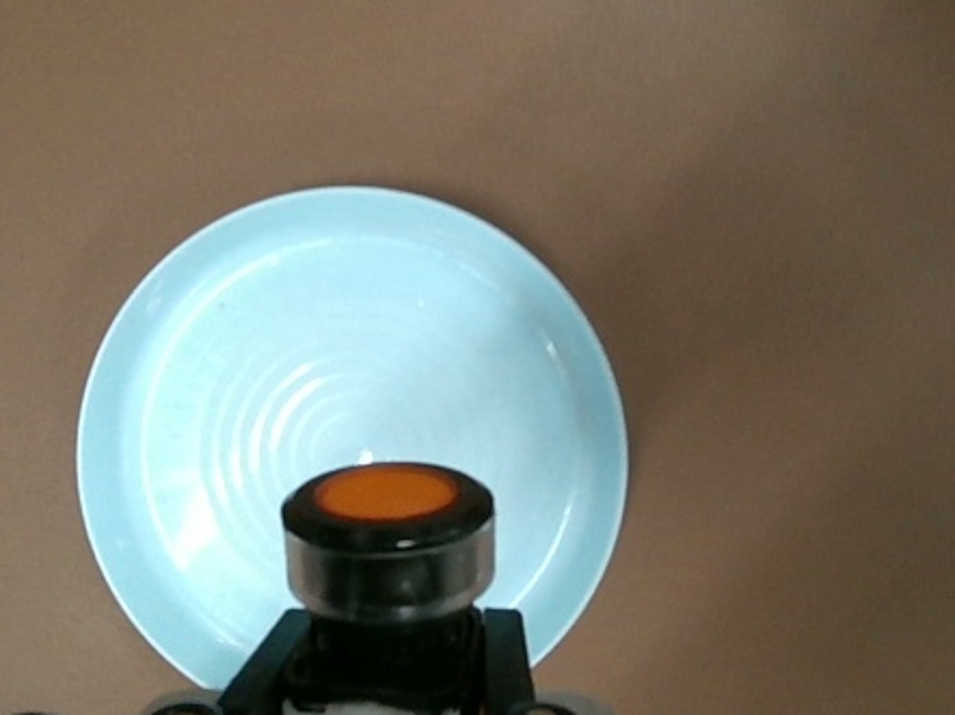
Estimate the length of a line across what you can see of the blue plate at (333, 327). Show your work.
True span ≈ 18.4 cm
Edge pixels: (78, 453), (620, 408)
Span in pixels = sqrt((620 - 78)^2 + (453 - 408)^2) = 544 px
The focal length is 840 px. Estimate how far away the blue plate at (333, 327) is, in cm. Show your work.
Distance from the camera = focal length * true span / span in pixels = 840 * 18.4 / 544 = 28.4 cm
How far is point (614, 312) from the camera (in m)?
0.297
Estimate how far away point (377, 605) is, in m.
0.126
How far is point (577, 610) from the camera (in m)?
0.286
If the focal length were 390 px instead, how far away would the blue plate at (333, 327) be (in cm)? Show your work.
Distance from the camera = focal length * true span / span in pixels = 390 * 18.4 / 544 = 13.2 cm
